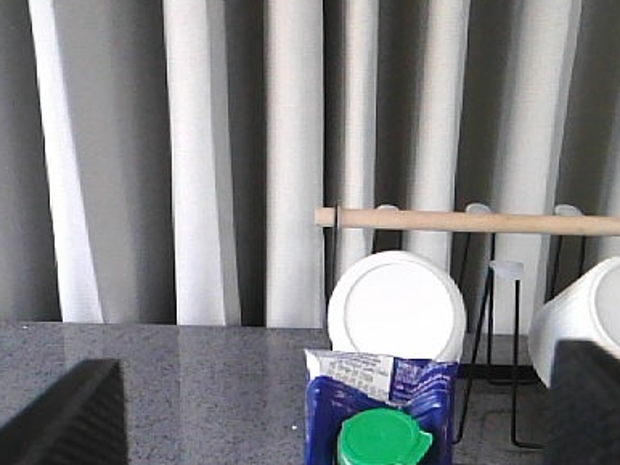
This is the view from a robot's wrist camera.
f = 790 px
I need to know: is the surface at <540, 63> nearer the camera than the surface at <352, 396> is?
no
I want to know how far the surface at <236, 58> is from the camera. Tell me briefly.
That's 0.64 metres.
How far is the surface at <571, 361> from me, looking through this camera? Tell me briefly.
Roughly 0.10 metres from the viewpoint.
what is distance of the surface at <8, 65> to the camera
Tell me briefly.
Approximately 0.68 metres.
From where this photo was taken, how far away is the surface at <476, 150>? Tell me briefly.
Estimated at 0.68 metres.
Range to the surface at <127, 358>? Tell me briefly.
The surface at <127, 358> sits about 0.70 metres away.
